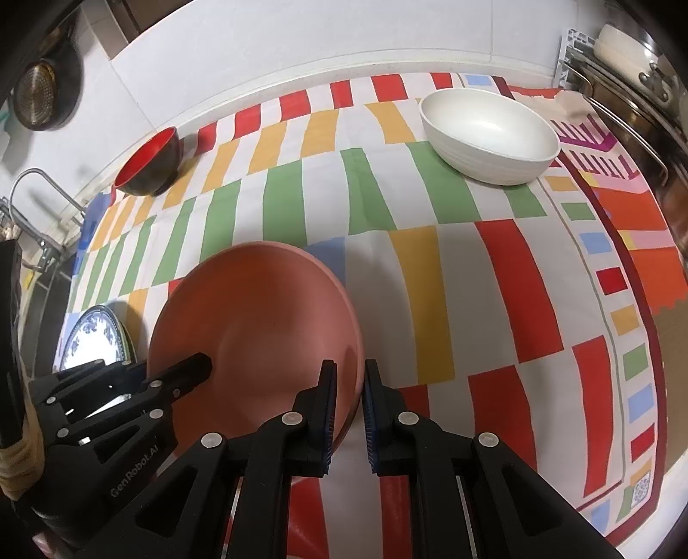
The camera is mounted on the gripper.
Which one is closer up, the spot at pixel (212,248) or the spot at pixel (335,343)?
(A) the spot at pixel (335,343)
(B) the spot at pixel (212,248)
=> A
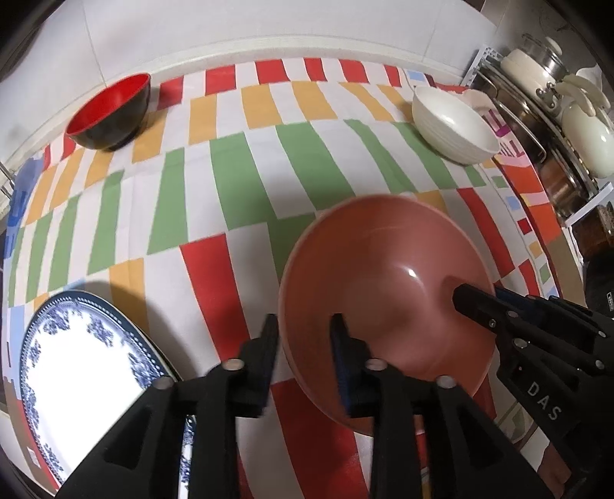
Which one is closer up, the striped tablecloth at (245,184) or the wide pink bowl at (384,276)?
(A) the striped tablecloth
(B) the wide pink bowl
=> B
